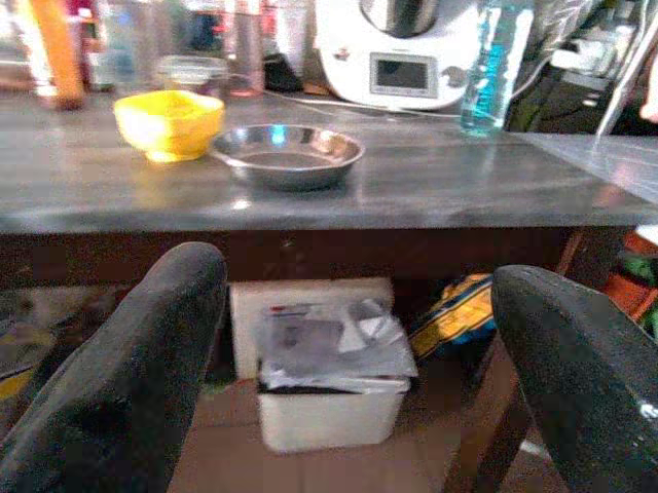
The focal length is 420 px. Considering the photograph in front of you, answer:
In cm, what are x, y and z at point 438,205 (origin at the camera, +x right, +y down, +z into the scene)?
(9.8, -3.5, 38.3)

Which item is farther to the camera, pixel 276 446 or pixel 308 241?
pixel 276 446

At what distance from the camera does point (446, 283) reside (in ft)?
3.104

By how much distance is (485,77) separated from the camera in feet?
2.029

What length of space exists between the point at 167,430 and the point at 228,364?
1061mm

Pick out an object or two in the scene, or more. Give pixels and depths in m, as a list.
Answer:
- steel bowl [286,154]: 0.456 m
- white appliance [400,53]: 0.735 m

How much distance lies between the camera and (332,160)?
454mm

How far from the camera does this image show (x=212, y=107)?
0.434 metres

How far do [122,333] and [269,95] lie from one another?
782mm

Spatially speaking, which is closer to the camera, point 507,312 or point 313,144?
point 507,312

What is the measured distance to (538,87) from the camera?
916 millimetres

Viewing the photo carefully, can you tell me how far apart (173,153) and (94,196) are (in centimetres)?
9.6

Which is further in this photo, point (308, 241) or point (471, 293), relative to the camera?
point (471, 293)

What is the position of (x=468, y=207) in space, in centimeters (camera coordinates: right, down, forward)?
(12.6, -3.3, 38.4)

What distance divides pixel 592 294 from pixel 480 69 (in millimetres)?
632

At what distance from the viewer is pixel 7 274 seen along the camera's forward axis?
1.175 ft

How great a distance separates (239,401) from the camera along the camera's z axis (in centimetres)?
102.1

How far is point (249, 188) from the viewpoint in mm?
391
